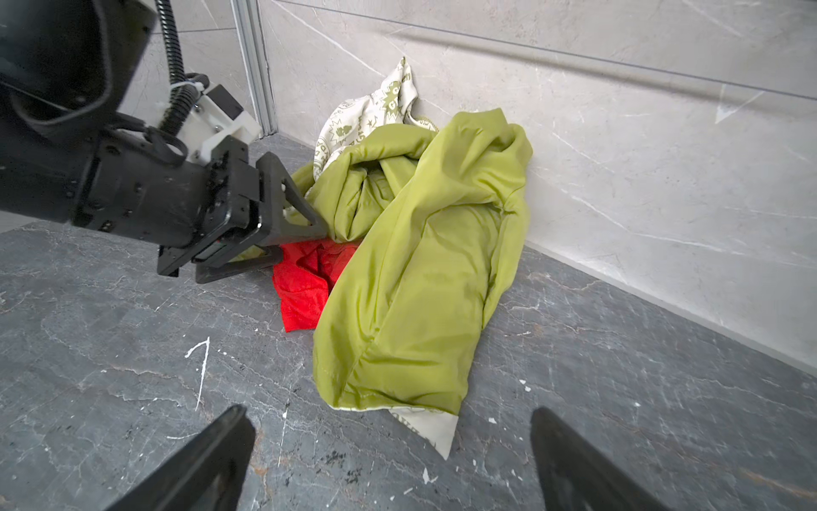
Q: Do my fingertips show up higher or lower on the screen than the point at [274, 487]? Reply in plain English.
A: In the picture, the fingertips appear higher than the point at [274, 487].
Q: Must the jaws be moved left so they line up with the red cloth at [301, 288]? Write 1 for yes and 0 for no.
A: 1
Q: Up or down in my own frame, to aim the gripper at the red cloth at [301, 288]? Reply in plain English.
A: Go down.
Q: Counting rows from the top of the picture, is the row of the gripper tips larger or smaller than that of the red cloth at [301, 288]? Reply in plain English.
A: The row number is larger for the gripper tips.
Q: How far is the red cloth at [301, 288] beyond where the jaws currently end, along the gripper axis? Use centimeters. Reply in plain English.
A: Close to 18.3 cm.
